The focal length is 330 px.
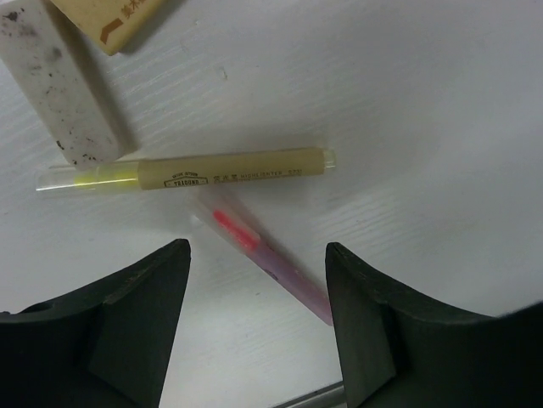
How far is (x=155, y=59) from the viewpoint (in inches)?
4.60

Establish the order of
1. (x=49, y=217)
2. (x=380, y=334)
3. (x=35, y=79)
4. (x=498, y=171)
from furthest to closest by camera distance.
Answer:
(x=498, y=171) > (x=49, y=217) > (x=35, y=79) > (x=380, y=334)

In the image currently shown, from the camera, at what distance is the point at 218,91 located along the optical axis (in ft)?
0.41

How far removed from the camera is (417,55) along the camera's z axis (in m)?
0.13

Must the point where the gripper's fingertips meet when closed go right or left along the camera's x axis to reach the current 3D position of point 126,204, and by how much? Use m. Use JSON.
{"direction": "left", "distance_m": 0.056}

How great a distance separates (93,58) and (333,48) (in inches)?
3.39

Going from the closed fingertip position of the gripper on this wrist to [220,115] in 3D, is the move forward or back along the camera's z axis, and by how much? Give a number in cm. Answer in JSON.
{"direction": "back", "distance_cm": 1.9}

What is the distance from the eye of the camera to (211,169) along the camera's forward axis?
0.13 metres

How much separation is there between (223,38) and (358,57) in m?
0.05

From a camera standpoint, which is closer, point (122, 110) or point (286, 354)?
point (122, 110)

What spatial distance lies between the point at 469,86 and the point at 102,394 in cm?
16.9

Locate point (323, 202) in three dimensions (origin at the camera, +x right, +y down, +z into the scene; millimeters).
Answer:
(27, -3, 159)

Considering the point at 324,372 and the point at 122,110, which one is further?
the point at 324,372

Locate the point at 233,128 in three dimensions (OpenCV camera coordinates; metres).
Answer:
(-0.014, -0.032, 0.134)

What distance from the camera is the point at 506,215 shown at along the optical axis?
0.18m

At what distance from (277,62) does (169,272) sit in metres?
0.09

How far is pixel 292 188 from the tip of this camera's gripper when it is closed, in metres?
0.03

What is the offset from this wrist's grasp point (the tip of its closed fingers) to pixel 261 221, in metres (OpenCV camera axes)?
(0.002, -0.011, 0.010)

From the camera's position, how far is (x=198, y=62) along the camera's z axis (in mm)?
119

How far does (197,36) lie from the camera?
0.378 ft

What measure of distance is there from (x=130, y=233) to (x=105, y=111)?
0.06 meters

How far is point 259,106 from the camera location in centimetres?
13.1

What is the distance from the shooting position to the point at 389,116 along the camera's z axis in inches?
5.57

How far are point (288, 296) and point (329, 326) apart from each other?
41mm

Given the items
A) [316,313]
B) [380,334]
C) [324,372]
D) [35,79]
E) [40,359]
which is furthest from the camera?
[324,372]

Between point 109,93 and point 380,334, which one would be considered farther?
point 109,93

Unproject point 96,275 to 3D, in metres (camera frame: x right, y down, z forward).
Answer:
(-0.084, 0.032, 0.160)
